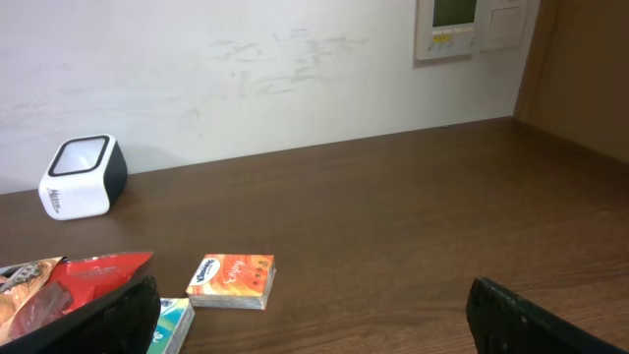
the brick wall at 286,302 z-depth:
no brick wall in view
white wall (x, y):
246,59
